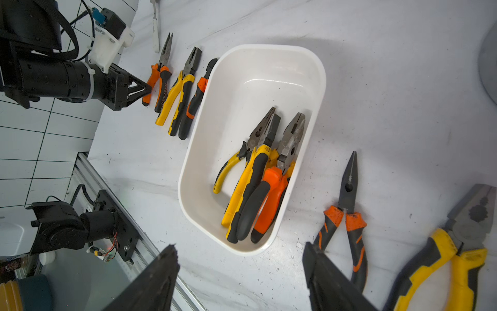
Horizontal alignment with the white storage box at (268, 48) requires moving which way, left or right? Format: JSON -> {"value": "right"}
